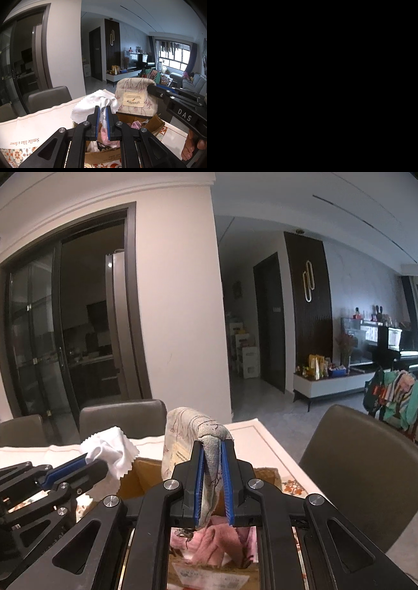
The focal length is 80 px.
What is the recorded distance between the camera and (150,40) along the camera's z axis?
3.379 metres

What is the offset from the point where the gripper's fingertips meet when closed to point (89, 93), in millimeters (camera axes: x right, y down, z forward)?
(-355, 115, 2056)

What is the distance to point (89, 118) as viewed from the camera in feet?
0.295

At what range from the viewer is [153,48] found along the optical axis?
3.414 metres

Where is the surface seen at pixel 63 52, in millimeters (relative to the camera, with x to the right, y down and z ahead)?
(-618, -563, 1051)

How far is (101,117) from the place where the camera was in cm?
11.7

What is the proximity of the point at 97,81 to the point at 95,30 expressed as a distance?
203.0 centimetres

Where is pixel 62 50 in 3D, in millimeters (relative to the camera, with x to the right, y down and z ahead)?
(-625, -588, 1036)

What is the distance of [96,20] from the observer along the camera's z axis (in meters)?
2.031

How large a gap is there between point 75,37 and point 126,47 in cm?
232.5

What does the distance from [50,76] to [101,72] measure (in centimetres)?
205.8

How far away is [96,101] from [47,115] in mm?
448

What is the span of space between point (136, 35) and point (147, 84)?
3926mm

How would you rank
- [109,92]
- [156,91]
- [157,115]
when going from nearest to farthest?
[156,91] < [157,115] < [109,92]

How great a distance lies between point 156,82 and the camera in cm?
109.6

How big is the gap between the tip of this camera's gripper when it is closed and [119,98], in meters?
0.056

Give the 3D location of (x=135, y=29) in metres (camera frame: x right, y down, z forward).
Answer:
(1.494, -2.676, 2.698)

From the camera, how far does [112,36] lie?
220.2 centimetres

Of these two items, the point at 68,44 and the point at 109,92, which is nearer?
the point at 109,92

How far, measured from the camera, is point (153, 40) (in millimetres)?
3230

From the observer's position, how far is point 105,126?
11.3 cm

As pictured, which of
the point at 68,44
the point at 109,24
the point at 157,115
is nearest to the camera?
the point at 157,115

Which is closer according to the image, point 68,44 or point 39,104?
point 39,104

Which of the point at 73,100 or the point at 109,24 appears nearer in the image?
the point at 73,100

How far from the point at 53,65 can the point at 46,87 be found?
1.379ft

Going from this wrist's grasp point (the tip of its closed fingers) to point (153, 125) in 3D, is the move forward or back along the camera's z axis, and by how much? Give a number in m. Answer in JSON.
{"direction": "forward", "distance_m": 0.058}

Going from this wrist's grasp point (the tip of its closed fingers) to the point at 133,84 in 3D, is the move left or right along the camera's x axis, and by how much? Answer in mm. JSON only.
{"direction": "right", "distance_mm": 60}
